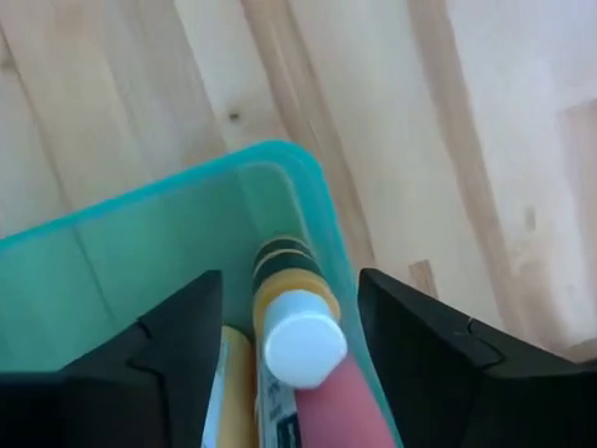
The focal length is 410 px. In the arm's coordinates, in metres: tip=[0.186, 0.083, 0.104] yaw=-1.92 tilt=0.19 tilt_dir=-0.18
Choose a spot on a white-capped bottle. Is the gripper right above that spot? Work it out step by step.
White-capped bottle: pixel (294, 326)
Spot straight below the gripper: (288, 219)
Offset right in the image ≈ -0.001 m
Offset up in the image ≈ -0.018 m
Image right, in the arm's axes = (cos(yaw), sin(yaw)) = (cos(-1.92), sin(-1.92)) = (-0.342, -0.940)
Image up, in the arm's axes = (-sin(yaw), cos(yaw)) = (0.940, -0.342)
Move = offset right * image right + offset up * image up = -0.001 * (-0.342, -0.940) + (-0.018) * (0.940, -0.342) = (-0.017, 0.007) m
New position = tip + move = (0.186, 0.083) + (-0.017, 0.007) = (0.169, 0.090) m
Length of the move = sqrt((-0.017)^2 + 0.007^2) = 0.018 m
Lined up (within 0.02 m)? 0.018 < 0.02, so yes
